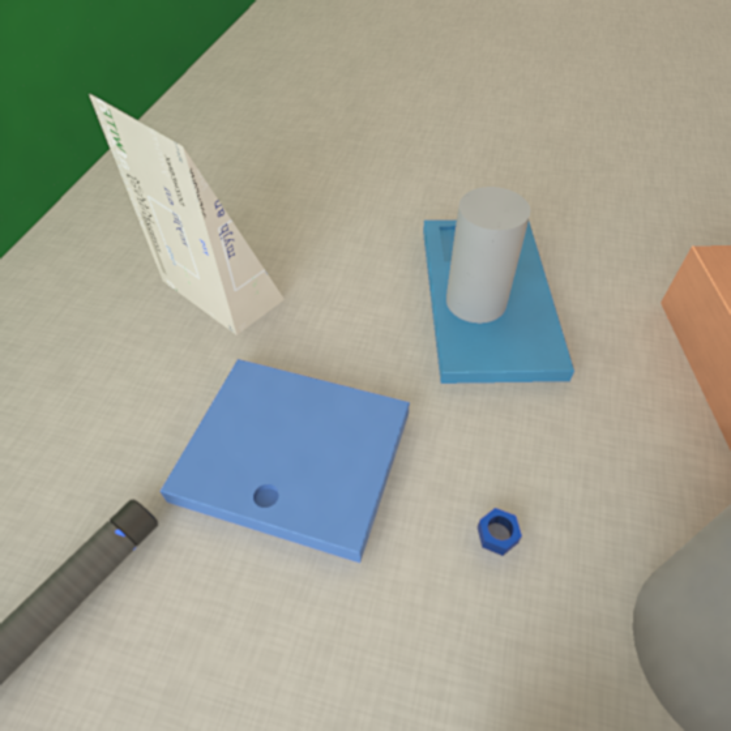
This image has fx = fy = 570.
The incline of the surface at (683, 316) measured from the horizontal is 90 degrees.
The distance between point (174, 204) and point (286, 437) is 123 mm.
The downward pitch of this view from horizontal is 52 degrees.
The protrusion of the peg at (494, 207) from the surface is 63 mm.
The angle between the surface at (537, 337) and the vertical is 90 degrees.
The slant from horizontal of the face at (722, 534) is 90 degrees.
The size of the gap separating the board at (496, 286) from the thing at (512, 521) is 73 mm.
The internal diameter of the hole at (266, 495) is 11 mm.
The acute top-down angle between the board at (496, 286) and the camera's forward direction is 0 degrees.
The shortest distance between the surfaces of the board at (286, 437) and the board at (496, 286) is 26 mm.
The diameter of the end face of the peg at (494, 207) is 34 mm.
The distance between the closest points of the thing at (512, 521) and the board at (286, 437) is 44 mm.
